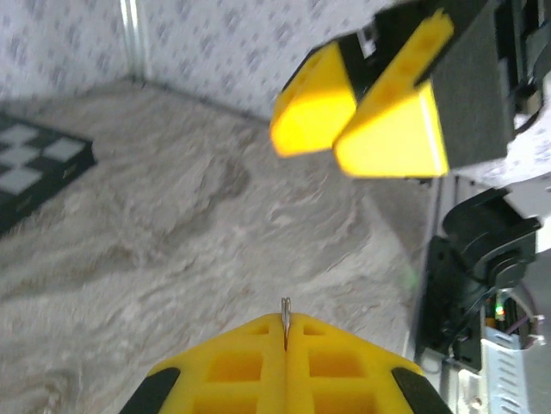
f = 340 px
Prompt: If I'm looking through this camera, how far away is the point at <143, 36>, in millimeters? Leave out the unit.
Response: 788

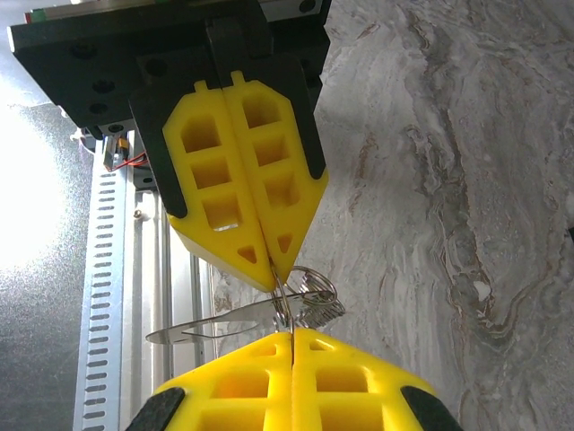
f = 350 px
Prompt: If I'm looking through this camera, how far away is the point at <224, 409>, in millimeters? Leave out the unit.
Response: 59

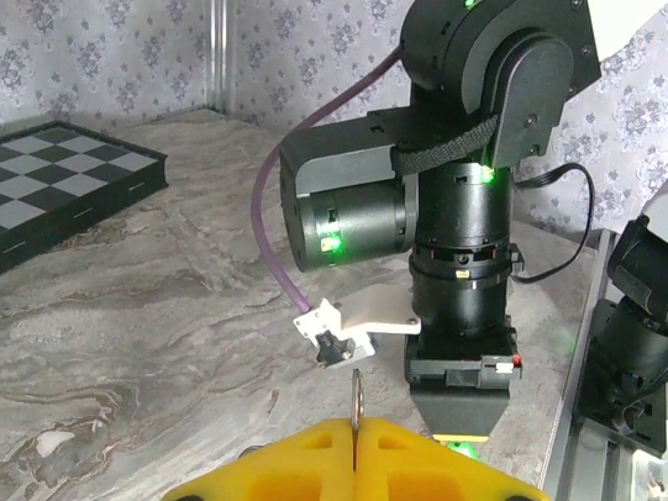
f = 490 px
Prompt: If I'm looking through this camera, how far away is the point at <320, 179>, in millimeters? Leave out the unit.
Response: 224

